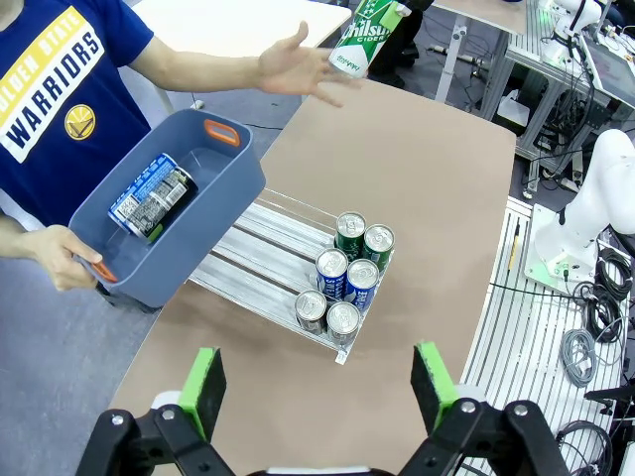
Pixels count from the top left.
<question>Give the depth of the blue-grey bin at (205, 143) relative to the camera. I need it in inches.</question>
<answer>23.0 in.</answer>
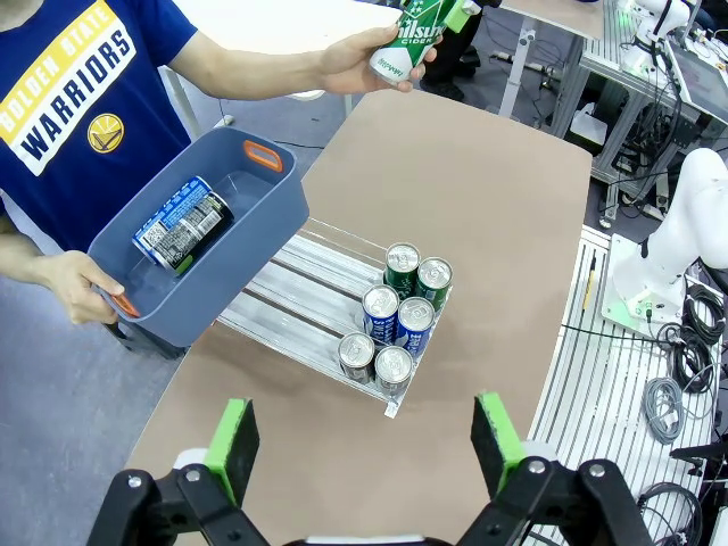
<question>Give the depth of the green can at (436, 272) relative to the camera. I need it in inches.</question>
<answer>23.2 in.</answer>
